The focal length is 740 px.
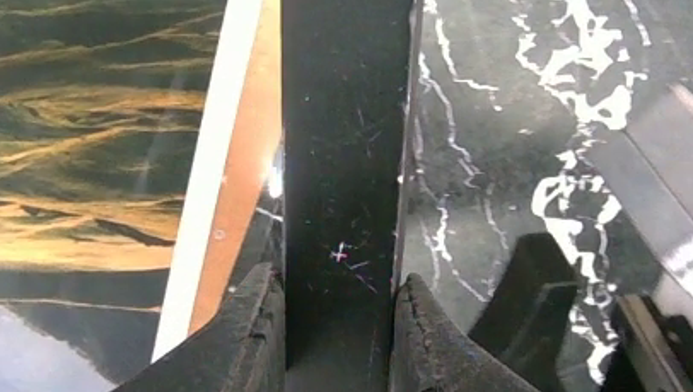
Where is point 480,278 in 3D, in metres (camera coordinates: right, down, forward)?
(0.068, 0.042, 0.377)

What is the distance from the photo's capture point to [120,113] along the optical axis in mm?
317

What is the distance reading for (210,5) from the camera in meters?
0.312

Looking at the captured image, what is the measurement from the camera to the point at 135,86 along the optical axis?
0.315 meters

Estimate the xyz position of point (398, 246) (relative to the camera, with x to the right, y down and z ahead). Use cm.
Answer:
(0.9, 0.9, 12.9)

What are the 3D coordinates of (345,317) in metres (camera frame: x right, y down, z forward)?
(0.000, 0.022, 0.131)

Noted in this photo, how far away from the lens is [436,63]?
0.341 m

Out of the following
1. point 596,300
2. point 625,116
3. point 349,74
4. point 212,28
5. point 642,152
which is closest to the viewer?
point 349,74

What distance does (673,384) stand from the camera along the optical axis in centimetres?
18.3

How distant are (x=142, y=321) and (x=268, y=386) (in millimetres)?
258

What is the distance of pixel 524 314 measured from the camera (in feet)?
0.653

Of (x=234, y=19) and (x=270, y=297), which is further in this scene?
(x=234, y=19)

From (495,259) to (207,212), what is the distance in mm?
146

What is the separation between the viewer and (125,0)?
0.305 metres

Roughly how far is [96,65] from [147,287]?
103 mm

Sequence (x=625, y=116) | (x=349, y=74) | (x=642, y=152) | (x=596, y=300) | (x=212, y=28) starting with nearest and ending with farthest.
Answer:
(x=349, y=74)
(x=642, y=152)
(x=212, y=28)
(x=625, y=116)
(x=596, y=300)

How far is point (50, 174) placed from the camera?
319mm

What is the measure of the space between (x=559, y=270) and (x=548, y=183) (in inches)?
7.02

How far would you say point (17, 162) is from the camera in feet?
1.034

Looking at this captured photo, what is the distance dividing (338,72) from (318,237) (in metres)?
0.029

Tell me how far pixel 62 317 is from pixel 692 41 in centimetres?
32.9

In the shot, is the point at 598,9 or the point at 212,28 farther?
the point at 598,9

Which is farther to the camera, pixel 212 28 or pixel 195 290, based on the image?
pixel 195 290
